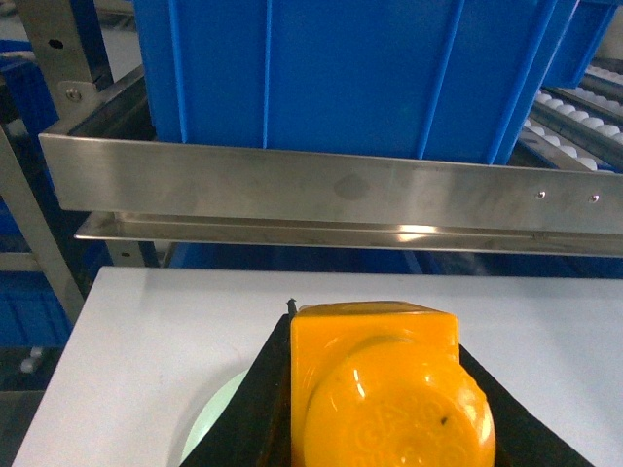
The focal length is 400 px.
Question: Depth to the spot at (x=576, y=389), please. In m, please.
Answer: 0.400 metres

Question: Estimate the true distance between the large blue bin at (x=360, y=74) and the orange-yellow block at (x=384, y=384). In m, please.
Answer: 0.284 metres

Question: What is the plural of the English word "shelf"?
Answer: Shelves

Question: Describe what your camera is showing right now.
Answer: A bright orange-yellow object is close to the camera above a white surface with a pale green round item on it, and behind that is a metal frame with a big blue container-like object on top.

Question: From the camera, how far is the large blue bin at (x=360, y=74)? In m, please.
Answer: 0.300 metres

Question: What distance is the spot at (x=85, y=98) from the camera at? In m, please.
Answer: 0.413 metres

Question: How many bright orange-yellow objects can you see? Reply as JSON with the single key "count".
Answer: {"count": 1}

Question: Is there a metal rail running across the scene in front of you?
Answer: Yes, a metal rail runs across the scene.

